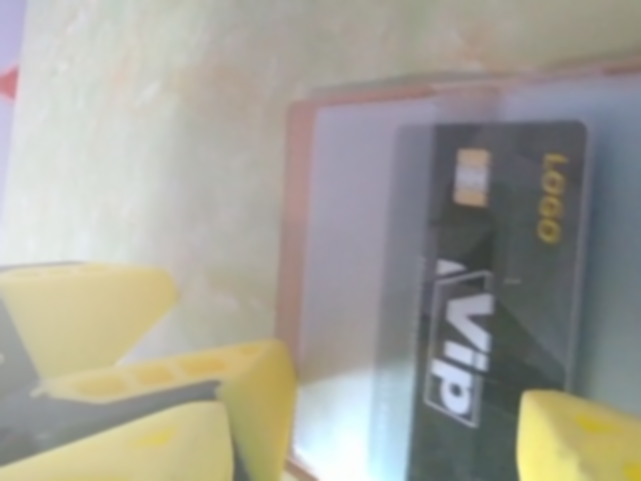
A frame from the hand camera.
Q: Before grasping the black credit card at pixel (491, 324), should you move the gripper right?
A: Yes.
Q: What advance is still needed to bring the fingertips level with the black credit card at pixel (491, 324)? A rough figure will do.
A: 3cm.
